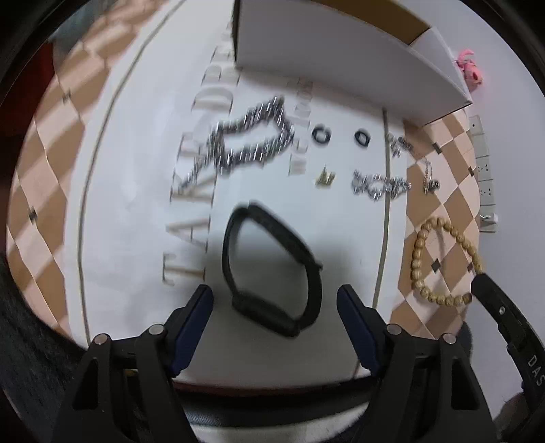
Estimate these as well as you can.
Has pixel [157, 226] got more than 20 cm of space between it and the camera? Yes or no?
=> no
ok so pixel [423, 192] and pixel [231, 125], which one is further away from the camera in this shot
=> pixel [423, 192]
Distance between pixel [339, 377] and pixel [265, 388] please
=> 6.3 cm
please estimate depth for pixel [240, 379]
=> 12.6 cm
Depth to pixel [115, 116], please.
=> 10.7 cm
